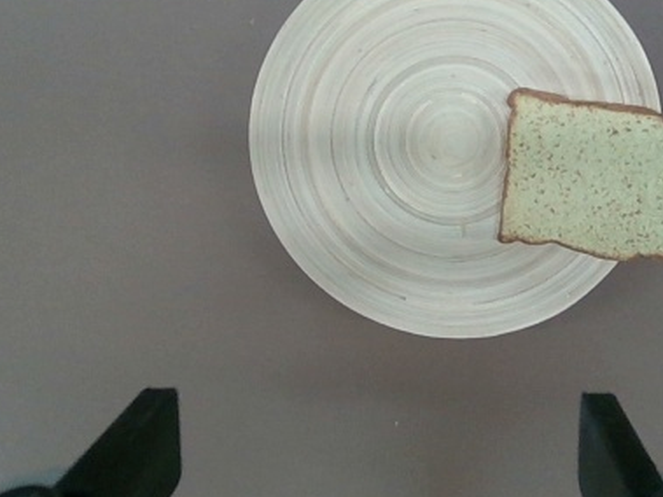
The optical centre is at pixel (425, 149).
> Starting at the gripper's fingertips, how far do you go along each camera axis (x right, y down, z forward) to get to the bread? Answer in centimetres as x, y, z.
(13.7, -4.0, 30.6)
